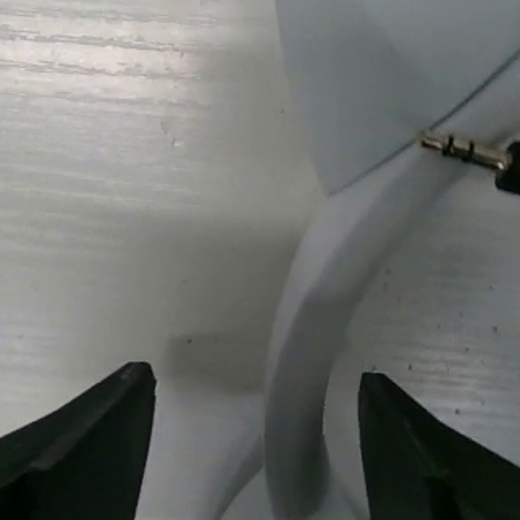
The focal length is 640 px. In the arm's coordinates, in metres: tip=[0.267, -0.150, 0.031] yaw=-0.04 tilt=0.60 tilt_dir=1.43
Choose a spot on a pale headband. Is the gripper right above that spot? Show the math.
Pale headband: pixel (318, 354)
Spot straight below the gripper: (250, 355)
Error right in the picture ≈ 0.016 m
Error up in the picture ≈ 0.006 m
Picture right, in the arm's axes = (cos(yaw), sin(yaw)) = (cos(-0.04), sin(-0.04)) = (0.999, -0.040)
Picture up, in the arm's axes = (-sin(yaw), cos(yaw)) = (0.040, 0.999)
Move = error right × picture right + error up × picture up = 0.016 × (0.999, -0.040) + 0.006 × (0.040, 0.999) = (0.016, 0.005) m
New position = tip + move = (0.267, -0.150) + (0.016, 0.005) = (0.283, -0.145) m
Length of the move = √(0.016² + 0.005²) = 0.017 m
Lined up (within 0.02 m)? 0.017 < 0.02, so yes
